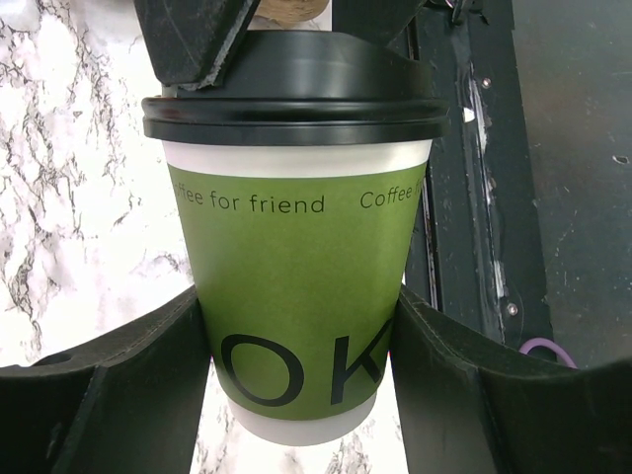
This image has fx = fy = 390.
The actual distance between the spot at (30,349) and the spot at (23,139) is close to 16 cm.
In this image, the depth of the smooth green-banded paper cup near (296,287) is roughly 10 cm.
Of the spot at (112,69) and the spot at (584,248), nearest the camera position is the spot at (112,69).
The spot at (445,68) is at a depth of 41 cm.
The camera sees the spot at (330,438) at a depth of 13 cm.
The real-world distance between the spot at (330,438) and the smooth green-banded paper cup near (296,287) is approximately 7 cm.
